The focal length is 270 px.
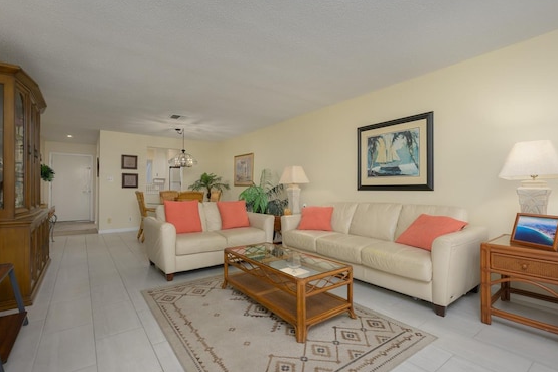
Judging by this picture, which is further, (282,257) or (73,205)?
(73,205)

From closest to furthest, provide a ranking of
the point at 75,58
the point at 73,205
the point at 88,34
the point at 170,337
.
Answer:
the point at 170,337 < the point at 88,34 < the point at 75,58 < the point at 73,205

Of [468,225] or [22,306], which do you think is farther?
[468,225]

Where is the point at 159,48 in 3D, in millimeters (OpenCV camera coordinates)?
(-1108, -1270, 2516)

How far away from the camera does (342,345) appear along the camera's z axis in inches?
72.0

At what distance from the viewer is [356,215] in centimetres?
360

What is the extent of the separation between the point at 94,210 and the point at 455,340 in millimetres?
8573

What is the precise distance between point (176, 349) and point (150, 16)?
7.74 feet

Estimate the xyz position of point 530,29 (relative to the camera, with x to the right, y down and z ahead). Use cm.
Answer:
(209, -130, 233)

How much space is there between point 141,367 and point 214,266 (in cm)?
203

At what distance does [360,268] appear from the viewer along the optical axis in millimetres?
2855

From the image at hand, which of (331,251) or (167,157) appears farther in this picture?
(167,157)

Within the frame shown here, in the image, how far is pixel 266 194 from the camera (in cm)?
521

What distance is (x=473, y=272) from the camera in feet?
8.32

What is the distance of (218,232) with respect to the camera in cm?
362

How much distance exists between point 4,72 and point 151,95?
161 centimetres

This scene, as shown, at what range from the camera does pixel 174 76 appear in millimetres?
3137

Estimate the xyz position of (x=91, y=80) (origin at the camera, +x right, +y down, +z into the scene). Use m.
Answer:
(-2.24, -1.26, 3.21)

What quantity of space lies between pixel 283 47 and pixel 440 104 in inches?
74.4

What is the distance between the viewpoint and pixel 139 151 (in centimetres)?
648

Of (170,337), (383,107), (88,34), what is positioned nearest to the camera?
(170,337)

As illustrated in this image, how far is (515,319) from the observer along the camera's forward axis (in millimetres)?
2033

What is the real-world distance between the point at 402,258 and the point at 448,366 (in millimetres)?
919
